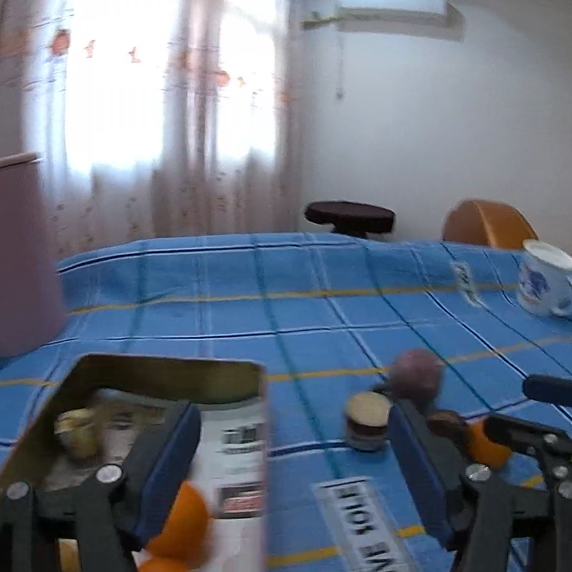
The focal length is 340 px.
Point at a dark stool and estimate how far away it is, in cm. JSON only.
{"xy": [350, 217], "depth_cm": 203.1}
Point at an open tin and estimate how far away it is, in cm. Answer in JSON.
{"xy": [170, 370], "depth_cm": 23.5}
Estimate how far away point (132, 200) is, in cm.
112.3
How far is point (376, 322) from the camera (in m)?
0.387
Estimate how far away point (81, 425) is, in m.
0.181
